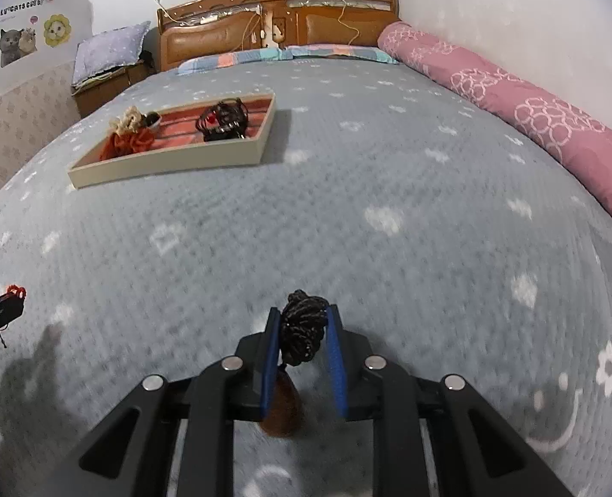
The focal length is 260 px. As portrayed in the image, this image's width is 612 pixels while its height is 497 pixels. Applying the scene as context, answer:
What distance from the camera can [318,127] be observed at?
15.00 inches

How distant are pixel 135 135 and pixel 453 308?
46.6 centimetres

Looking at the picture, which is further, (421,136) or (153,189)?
(421,136)

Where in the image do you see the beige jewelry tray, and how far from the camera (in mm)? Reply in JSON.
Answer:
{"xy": [172, 164], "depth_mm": 292}

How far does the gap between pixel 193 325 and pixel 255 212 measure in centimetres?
12.0

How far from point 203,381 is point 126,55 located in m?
2.12

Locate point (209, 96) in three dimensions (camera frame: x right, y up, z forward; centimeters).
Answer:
(-26.8, 42.4, 61.3)

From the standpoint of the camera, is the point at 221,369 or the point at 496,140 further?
the point at 496,140

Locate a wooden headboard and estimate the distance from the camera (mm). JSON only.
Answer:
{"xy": [275, 19], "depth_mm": 1286}

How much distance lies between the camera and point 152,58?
1376mm

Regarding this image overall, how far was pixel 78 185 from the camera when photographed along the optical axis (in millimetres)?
298

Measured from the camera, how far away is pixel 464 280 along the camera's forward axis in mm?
171

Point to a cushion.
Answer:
(108, 61)

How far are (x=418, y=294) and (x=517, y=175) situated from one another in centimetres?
29.7

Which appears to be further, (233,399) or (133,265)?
(133,265)

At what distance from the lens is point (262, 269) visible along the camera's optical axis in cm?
19.1

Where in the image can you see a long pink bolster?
(528, 117)

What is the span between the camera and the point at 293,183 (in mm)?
269

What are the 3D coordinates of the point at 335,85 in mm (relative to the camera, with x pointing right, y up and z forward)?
(84, 454, 632)

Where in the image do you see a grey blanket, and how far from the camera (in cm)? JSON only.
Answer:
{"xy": [387, 229], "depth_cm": 21.6}

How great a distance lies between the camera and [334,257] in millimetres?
196

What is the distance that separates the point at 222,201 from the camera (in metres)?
0.25
